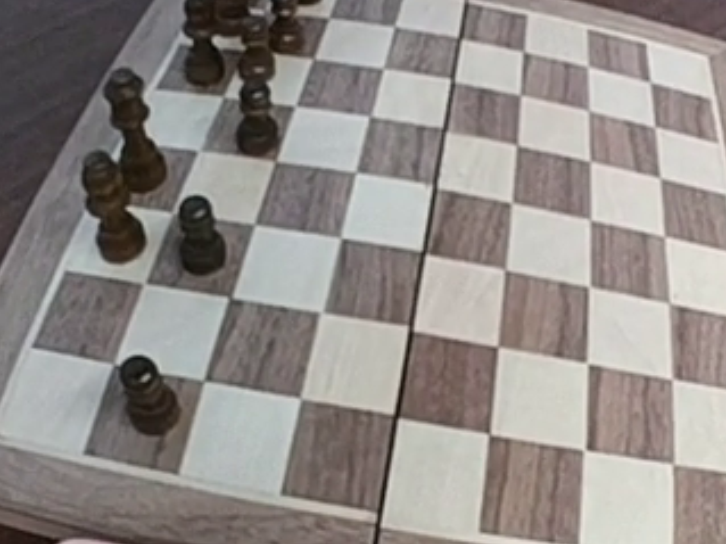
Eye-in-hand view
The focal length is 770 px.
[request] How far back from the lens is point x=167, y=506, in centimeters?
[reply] about 20.3 cm
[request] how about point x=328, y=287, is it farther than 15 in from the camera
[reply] no
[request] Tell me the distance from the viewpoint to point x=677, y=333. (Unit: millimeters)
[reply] about 246 mm
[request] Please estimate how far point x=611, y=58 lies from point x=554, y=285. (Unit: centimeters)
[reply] about 13.8 cm
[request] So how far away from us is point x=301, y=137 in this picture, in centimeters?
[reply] about 28.7 cm
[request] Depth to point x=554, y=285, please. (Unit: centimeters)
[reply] about 25.4 cm
